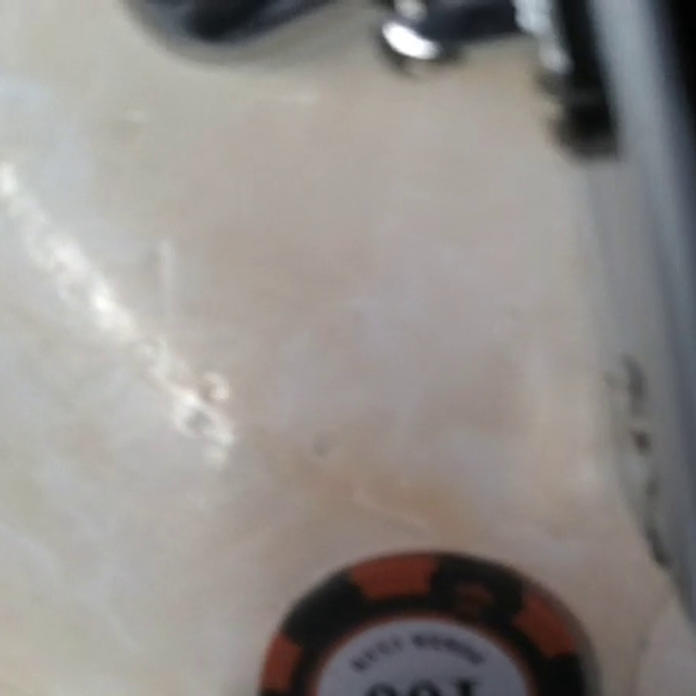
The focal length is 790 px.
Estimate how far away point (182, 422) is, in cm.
8.7
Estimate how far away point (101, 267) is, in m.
0.08
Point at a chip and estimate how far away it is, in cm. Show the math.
Position in the image: (414, 650)
Edge pixels: (268, 650), (589, 650)
Apparent size = 589 - 268 = 321 px
Physical size: about 3.9 cm
Distance = focal length * physical size / apparent size = 790 * 3.9 / 321 = 9.6 cm
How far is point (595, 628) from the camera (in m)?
0.09
